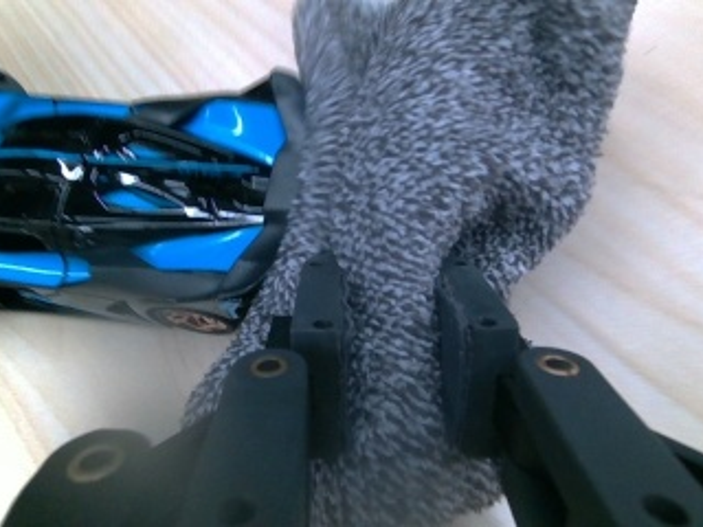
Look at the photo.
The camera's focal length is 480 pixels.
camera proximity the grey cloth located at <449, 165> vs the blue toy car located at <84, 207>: the grey cloth
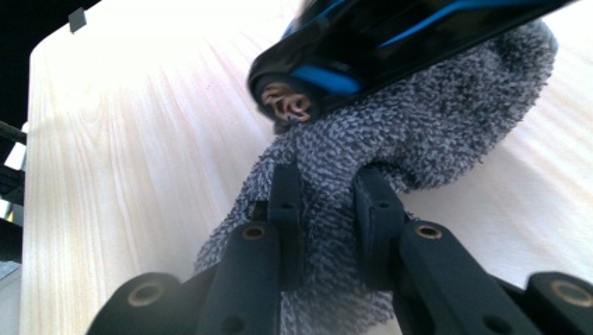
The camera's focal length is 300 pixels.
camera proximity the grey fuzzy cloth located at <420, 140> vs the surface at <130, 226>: the grey fuzzy cloth located at <420, 140>
